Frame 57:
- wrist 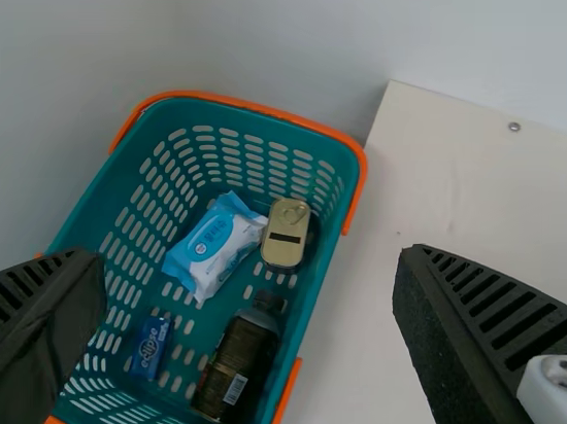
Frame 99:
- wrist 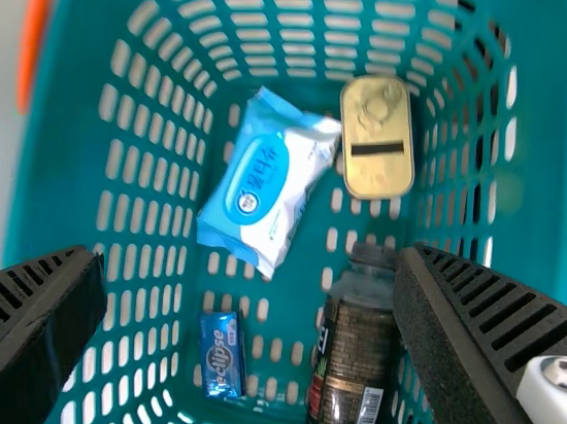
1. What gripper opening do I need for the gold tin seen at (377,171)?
Just about 0.056 m.
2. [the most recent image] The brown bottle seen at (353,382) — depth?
0.301 m from the camera.
